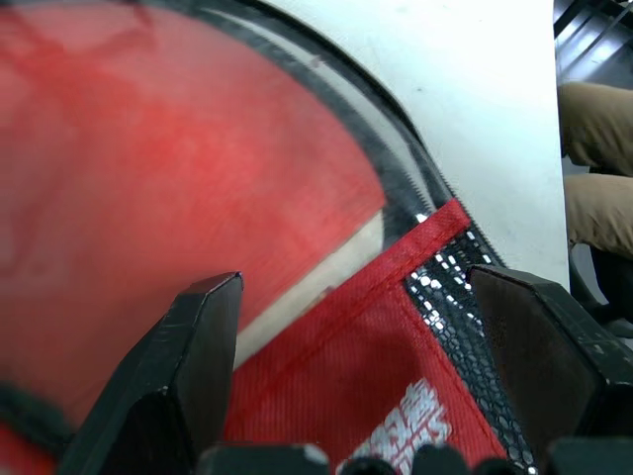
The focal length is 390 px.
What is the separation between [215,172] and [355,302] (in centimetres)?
6.0

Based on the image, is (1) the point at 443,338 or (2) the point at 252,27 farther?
(2) the point at 252,27

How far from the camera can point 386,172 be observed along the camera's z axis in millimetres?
138

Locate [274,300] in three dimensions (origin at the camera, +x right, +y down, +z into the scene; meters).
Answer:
(-0.012, 0.017, 0.110)

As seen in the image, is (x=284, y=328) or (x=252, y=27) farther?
(x=252, y=27)

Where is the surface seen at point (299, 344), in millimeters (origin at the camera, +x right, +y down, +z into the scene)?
(-5, 30, 110)

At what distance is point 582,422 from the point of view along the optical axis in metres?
0.064

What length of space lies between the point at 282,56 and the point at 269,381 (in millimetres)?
121

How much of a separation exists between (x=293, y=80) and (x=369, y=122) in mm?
35

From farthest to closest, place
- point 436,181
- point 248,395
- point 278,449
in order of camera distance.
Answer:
point 436,181 > point 248,395 > point 278,449

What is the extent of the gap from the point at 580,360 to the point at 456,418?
5.0cm

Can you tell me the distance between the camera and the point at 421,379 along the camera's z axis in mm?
109

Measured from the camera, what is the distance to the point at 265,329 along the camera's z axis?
0.336 feet

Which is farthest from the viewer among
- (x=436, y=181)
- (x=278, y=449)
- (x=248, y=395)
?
(x=436, y=181)

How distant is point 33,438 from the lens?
8.0cm

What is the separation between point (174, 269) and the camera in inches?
4.20

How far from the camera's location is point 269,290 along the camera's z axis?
4.38 inches

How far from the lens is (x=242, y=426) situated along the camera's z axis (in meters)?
0.098

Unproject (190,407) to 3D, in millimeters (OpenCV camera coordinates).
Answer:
(-21, 28, 64)

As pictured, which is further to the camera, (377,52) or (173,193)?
(377,52)

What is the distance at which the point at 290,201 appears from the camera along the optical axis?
0.128m

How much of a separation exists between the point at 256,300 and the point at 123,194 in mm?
50
